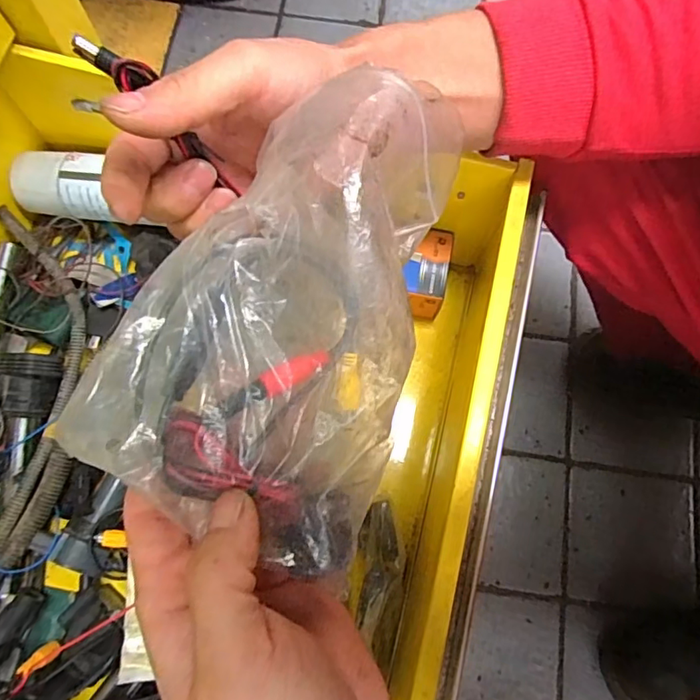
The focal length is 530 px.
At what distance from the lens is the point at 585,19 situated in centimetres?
28.2

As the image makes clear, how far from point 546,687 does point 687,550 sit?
0.230 meters

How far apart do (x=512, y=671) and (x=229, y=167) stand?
62.0 centimetres

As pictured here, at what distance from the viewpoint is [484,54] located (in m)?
0.286

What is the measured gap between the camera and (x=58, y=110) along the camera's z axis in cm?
41.4

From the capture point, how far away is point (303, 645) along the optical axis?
18.7cm

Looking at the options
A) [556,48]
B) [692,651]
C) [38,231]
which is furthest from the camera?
[692,651]

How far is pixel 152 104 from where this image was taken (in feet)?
0.713

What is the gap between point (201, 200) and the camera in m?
0.269

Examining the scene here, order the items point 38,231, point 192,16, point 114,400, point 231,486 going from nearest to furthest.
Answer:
1. point 114,400
2. point 231,486
3. point 38,231
4. point 192,16

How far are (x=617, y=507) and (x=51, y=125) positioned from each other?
71.6cm

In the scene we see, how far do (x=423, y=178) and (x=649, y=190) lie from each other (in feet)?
0.652

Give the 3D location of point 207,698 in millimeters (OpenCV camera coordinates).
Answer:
(-45, 112, 170)

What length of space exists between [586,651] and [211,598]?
1.968 feet

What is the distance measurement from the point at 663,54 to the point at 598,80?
0.112 feet

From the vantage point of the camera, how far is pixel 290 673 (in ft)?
0.572

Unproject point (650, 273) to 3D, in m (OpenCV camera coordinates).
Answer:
(0.222, -0.056, 0.392)

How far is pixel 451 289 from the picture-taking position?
1.583 ft

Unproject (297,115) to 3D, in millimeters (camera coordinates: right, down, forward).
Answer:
(-21, -96, 218)

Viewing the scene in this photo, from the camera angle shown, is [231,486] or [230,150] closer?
[231,486]

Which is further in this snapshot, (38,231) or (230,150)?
(38,231)

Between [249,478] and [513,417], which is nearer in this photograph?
[249,478]

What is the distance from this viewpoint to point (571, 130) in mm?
300
